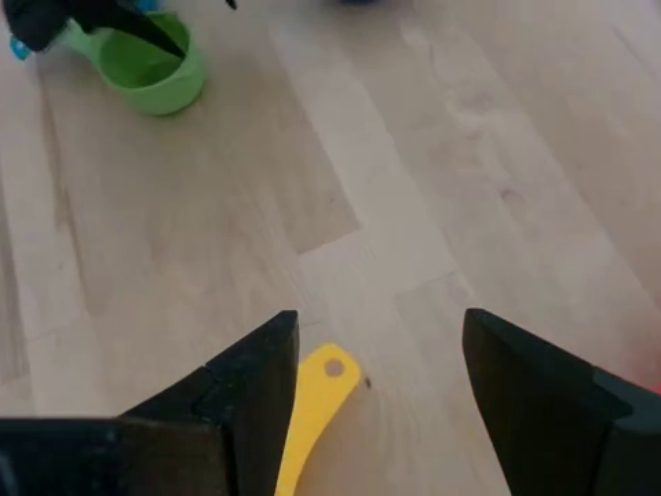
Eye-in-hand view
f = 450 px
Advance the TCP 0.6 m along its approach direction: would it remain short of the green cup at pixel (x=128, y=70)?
no

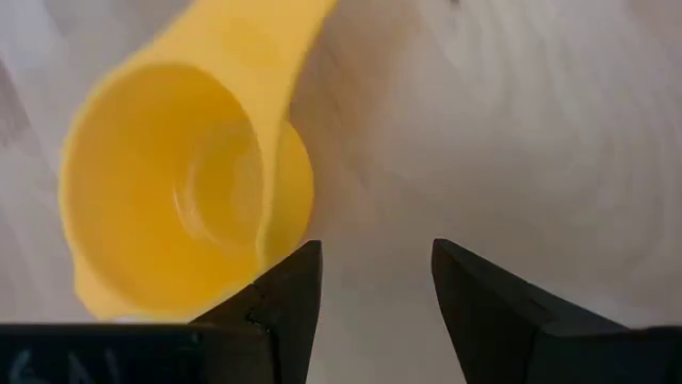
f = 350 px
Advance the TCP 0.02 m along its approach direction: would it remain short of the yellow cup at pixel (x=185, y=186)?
yes

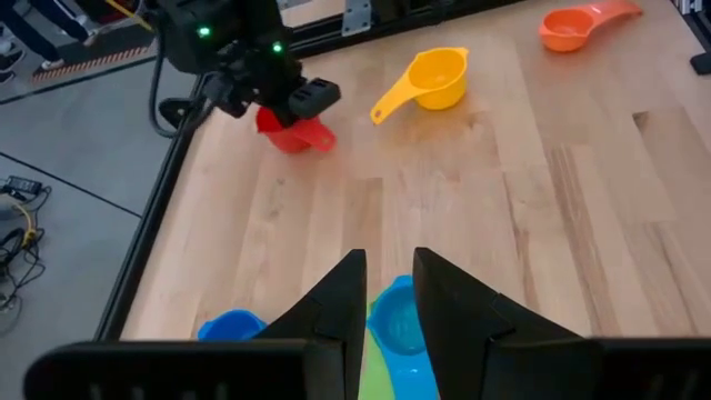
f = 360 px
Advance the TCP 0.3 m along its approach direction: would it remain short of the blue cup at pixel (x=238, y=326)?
no

